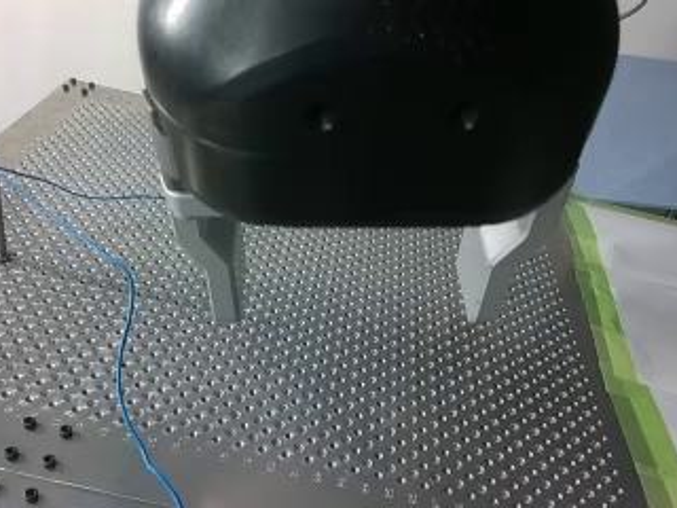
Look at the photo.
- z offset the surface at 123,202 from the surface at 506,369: 10 centimetres
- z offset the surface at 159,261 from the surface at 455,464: 14 centimetres
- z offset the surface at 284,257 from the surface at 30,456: 29 centimetres
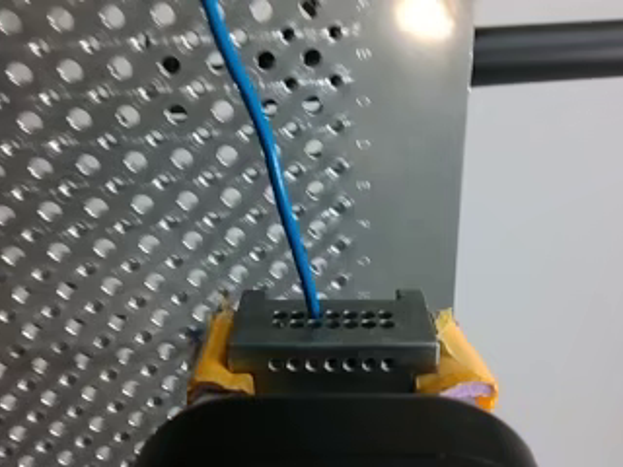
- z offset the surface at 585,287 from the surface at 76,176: 11 centimetres
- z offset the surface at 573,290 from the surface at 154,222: 10 centimetres
